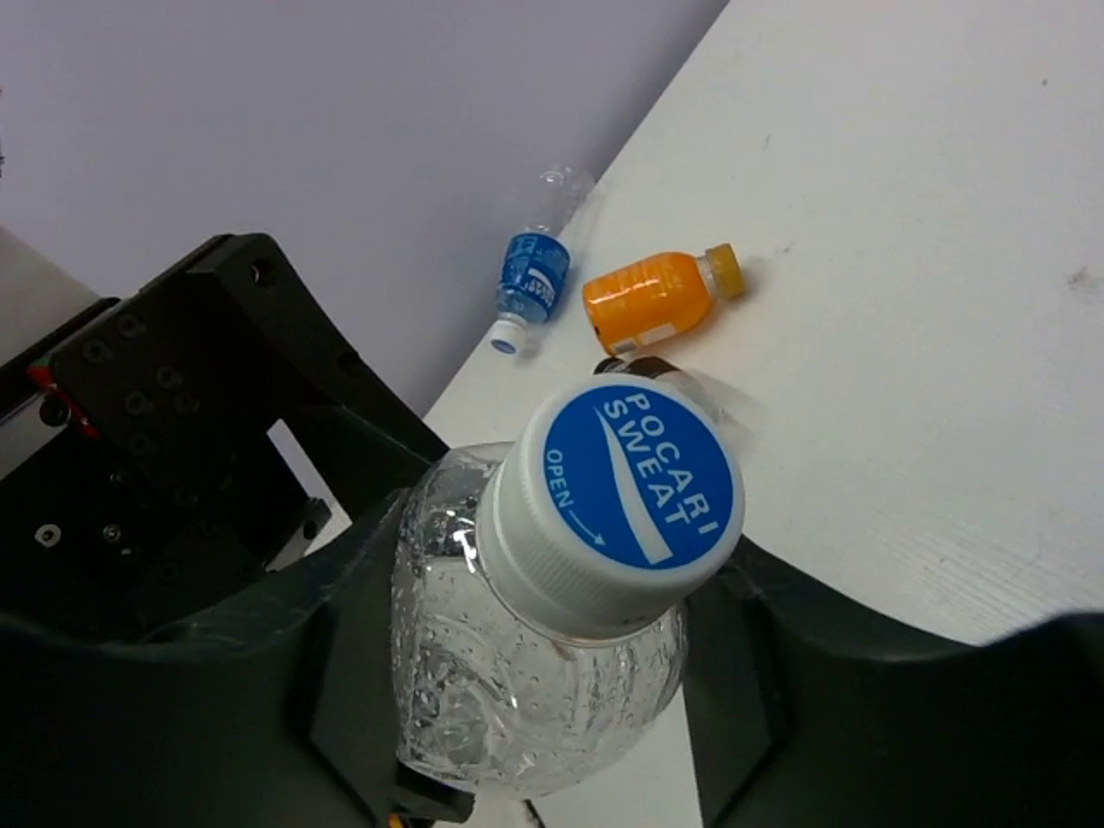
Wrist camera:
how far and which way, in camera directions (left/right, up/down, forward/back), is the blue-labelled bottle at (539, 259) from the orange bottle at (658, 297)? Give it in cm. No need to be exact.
9 cm to the left, then 6 cm up, then 14 cm forward.
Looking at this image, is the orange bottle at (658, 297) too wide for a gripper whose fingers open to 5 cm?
Yes.
